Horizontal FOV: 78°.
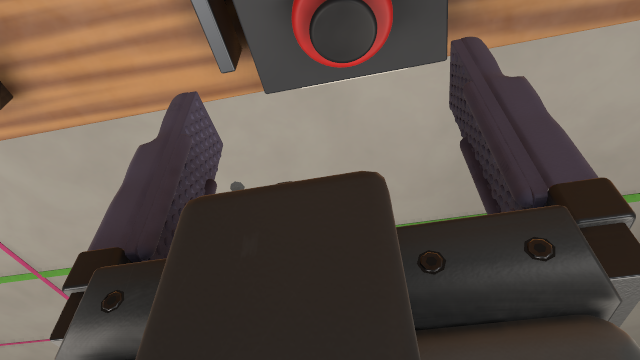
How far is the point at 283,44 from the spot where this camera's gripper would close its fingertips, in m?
0.122

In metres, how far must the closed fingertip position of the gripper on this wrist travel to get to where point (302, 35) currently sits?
0.082

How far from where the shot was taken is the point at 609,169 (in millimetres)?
1488

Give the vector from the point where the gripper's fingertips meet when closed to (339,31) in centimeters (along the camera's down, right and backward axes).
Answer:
(-4.5, 0.8, -5.0)

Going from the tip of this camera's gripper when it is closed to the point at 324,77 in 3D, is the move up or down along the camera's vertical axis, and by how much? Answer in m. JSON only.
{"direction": "up", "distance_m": 0.040}

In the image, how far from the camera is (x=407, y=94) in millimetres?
1263

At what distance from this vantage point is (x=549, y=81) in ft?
4.036

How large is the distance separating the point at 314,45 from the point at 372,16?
0.033 m

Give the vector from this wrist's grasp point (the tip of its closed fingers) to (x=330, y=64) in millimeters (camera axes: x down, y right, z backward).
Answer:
(-36, 4, -78)

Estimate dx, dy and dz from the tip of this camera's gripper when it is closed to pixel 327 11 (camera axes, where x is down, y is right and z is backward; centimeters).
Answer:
(-5.2, 0.2, -4.3)

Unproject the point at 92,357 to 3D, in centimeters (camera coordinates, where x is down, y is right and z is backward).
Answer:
(3.1, -4.0, -6.9)

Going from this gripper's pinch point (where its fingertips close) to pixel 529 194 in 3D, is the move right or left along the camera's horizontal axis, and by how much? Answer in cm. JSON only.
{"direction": "right", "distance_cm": 4.4}

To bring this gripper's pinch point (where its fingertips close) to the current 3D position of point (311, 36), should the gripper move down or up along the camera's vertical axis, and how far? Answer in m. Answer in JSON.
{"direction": "up", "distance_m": 0.043}

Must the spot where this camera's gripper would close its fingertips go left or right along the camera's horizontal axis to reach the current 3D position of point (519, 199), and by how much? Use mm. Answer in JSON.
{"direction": "right", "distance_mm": 43}

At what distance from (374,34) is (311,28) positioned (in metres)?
0.033

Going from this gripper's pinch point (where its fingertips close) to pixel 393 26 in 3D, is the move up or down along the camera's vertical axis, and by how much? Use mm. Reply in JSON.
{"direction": "up", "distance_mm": 66}

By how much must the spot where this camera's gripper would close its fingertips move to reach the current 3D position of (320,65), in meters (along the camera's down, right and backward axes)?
(-0.046, -0.002, -0.116)

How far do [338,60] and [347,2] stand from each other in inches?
1.22

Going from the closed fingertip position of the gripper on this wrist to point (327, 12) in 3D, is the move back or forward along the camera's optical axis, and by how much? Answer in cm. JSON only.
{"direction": "forward", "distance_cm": 4.4}

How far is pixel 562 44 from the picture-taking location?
1147 mm
